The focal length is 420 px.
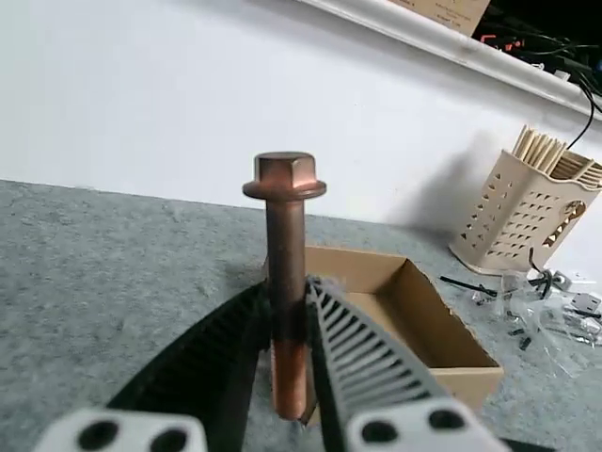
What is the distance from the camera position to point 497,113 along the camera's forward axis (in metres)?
0.615

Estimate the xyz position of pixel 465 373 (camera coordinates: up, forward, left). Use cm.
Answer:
(-10.4, 30.3, -11.7)

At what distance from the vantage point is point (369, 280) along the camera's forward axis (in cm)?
44.0

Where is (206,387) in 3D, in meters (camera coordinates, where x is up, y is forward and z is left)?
(-0.032, 0.085, 0.019)

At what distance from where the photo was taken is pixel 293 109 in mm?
497

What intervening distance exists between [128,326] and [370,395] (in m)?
0.272

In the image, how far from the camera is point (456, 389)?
31.1 centimetres

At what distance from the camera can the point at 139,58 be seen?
41.1 centimetres

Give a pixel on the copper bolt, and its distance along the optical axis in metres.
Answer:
[284,245], 0.106 metres

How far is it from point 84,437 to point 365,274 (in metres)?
0.382

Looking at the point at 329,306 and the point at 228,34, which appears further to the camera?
the point at 228,34

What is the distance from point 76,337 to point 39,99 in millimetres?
241

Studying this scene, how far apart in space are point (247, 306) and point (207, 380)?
0.095 feet

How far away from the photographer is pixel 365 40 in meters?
0.488

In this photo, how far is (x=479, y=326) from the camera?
18.56 inches

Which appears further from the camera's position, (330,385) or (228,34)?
(228,34)

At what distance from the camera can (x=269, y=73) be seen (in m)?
0.466

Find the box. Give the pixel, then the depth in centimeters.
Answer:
(442, 330), 38.5 centimeters

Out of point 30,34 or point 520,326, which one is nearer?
point 30,34
